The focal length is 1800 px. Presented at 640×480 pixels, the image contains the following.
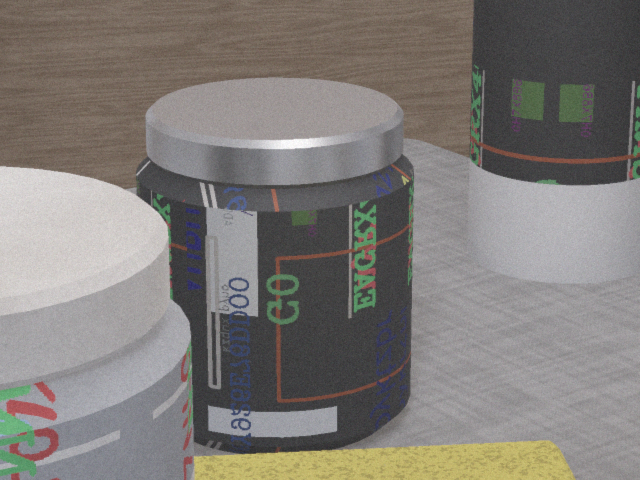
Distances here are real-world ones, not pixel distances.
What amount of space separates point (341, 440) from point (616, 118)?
0.198m

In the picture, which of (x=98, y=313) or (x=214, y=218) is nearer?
(x=98, y=313)

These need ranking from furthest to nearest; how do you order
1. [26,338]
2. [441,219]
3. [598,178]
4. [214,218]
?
[441,219] > [598,178] > [214,218] > [26,338]

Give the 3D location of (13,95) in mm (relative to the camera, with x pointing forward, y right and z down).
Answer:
(3031, -515, -243)

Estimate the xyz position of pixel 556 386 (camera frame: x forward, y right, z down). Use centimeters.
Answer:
(60.7, 8.0, 4.9)

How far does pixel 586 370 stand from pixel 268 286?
142mm

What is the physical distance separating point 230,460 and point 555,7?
255mm

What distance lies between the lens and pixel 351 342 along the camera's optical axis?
1.789ft

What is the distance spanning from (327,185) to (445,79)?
105.73 inches

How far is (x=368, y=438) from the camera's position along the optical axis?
22.40 inches

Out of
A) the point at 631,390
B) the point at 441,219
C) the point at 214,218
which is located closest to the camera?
the point at 214,218

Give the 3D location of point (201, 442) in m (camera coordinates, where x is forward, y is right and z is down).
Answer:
(0.560, -0.037, 0.063)

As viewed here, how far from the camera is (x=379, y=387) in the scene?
0.559 meters

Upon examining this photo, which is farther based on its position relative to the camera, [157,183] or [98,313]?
[157,183]

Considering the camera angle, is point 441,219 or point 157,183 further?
point 441,219

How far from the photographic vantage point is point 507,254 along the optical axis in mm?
707

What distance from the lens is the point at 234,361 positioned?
21.32 inches

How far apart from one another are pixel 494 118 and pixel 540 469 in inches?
9.35

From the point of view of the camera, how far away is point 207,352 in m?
0.544

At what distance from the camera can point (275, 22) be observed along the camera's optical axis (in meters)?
3.092

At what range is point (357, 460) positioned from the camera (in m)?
0.491

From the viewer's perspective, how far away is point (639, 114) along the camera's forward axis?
0.688 metres
